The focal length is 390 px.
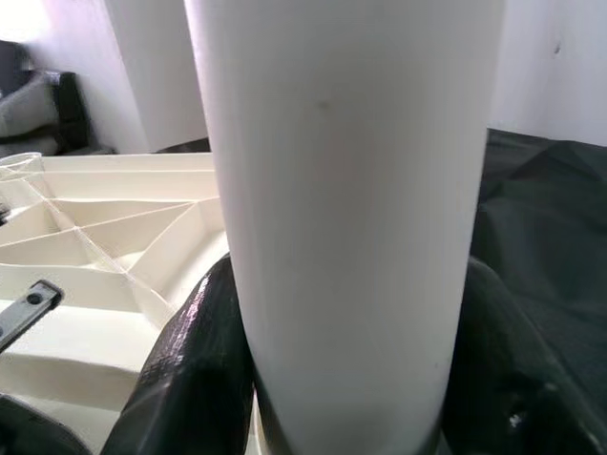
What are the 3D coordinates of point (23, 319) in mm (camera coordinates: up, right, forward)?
(-37, -113, 158)

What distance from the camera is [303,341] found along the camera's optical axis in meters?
0.06

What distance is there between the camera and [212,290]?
0.222ft

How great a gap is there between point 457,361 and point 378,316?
0.068ft

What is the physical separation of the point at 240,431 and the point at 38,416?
11.8 centimetres

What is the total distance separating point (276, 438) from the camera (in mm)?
67

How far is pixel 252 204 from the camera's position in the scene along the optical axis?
5.3 centimetres

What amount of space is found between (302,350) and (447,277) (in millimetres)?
23

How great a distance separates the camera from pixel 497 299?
2.50 inches

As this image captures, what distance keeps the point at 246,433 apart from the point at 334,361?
0.02 metres

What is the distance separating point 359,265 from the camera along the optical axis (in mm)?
51

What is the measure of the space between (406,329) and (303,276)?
0.02 m

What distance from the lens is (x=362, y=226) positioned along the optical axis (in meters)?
0.05

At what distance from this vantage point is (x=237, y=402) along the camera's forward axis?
61 millimetres

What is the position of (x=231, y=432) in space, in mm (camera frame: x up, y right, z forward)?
(-32, -11, 62)

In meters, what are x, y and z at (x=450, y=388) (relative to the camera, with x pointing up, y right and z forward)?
(-0.027, 0.024, 0.065)

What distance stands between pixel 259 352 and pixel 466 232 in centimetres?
3.5

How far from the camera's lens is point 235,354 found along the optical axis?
0.06m
